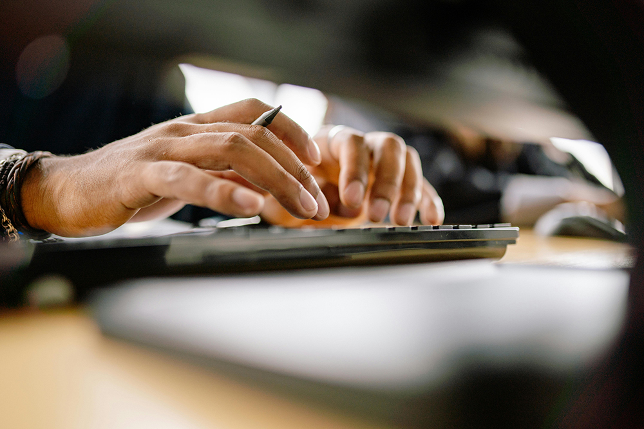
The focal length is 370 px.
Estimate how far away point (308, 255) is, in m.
0.244
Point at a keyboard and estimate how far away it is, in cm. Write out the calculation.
Pixel: (264, 251)
Endpoints: (32, 262), (515, 239)
Size in the image = √((515 − 32)² + (262 − 239)²) = 484 px
Physical size ≈ 30.0 cm
Depth = focal length × physical size / size in the image = 370 × 30.0 / 484 = 22.9 cm
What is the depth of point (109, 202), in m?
0.270
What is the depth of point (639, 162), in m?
0.216
